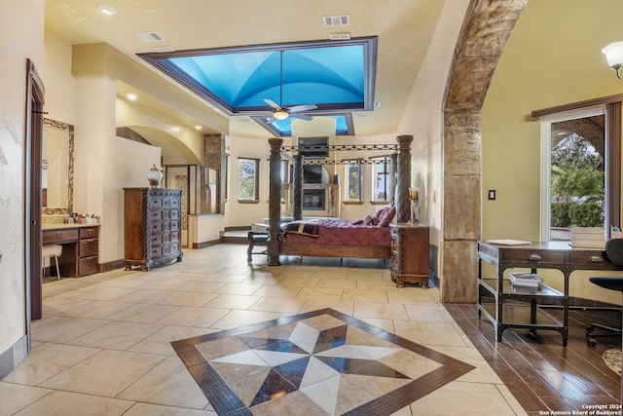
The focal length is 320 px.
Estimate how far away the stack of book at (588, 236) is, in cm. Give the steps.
Edge pixels: (570, 237), (605, 238)
Real size: about 28.9 cm
Apparent size = sqrt((605 - 570)^2 + (238 - 237)^2) = 35 px
Distance from the camera = focal length * real size / apparent size = 320 * 28.9 / 35 = 264.2 cm
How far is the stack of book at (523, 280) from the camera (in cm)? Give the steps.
Edge pixels: (509, 278), (541, 280)
Real size: about 29.1 cm
Apparent size = sqrt((541 - 509)^2 + (280 - 278)^2) = 32 px
Distance from the camera = focal length * real size / apparent size = 320 * 29.1 / 32 = 291.0 cm
